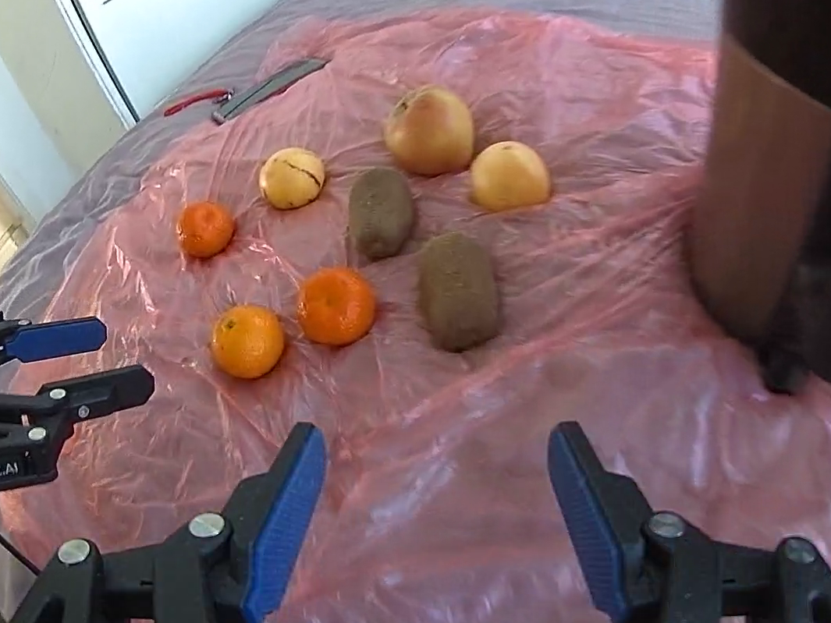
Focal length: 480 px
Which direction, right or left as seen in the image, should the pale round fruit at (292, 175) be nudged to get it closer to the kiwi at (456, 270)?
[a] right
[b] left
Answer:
[a]
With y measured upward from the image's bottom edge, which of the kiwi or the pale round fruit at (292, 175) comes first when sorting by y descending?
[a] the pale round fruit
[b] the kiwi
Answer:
[a]
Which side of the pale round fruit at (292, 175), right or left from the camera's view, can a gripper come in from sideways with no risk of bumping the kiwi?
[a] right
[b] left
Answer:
[b]
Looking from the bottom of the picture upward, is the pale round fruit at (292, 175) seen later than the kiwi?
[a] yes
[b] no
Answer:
[a]
